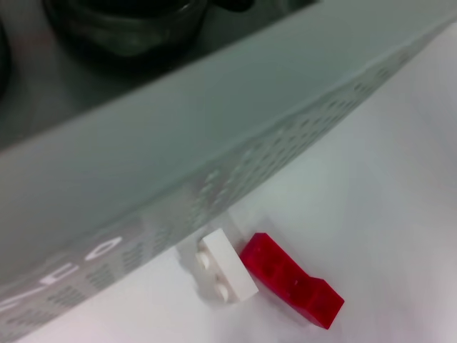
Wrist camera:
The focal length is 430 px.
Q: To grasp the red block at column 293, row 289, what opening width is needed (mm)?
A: Around 16 millimetres, I'd say.
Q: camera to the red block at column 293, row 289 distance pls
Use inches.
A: It's 7.5 inches away.
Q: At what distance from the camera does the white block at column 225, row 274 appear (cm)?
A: About 18.0 centimetres.
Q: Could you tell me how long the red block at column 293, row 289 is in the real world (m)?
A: About 0.049 metres.
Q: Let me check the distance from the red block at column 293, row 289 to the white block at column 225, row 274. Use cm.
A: roughly 3.3 centimetres
